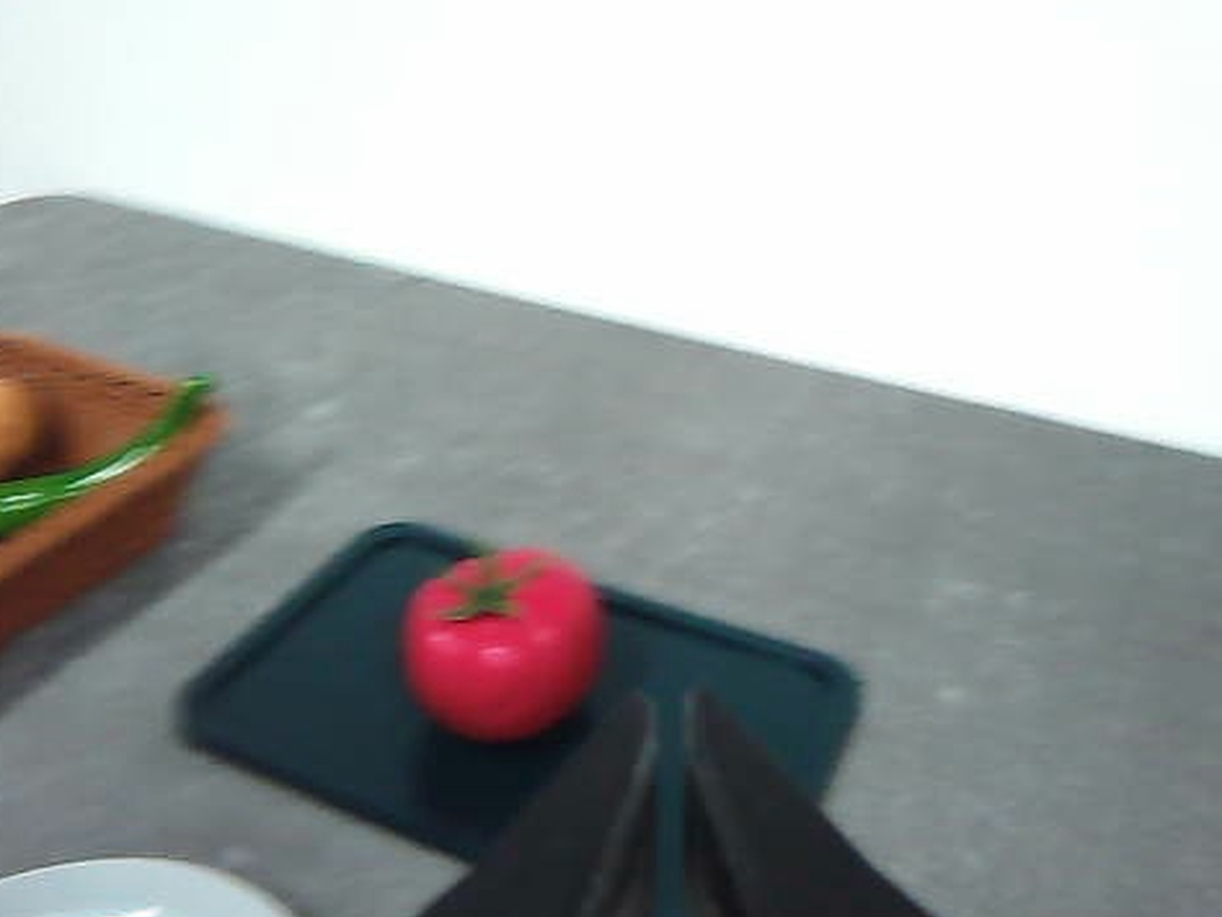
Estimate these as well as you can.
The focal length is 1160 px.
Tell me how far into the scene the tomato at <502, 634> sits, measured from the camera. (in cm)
45.7 centimetres
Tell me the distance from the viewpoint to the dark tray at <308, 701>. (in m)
0.506 metres
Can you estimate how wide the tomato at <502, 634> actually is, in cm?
7.9 centimetres
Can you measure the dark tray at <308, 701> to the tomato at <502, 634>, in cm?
10.9 centimetres
